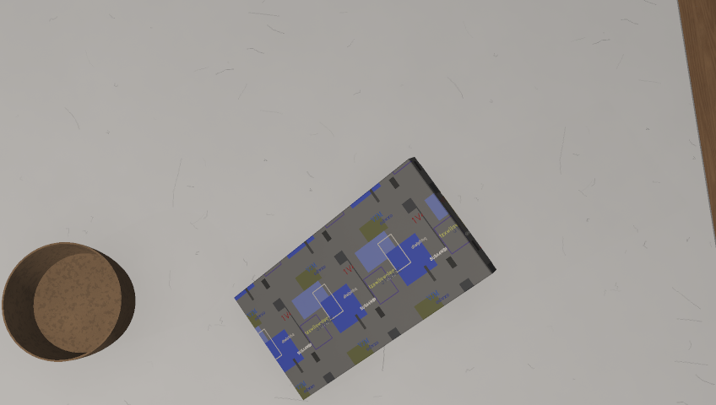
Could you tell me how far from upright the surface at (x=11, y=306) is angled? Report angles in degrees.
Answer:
~2 degrees
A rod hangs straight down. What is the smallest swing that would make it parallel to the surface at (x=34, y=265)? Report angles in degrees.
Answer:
~4 degrees
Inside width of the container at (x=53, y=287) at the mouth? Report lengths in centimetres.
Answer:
~7.8 cm
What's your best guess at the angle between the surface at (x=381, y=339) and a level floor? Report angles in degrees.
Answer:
~31 degrees
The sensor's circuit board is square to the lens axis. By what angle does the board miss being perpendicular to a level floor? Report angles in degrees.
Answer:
~81 degrees
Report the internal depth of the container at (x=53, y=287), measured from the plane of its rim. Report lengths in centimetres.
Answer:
~4.2 cm
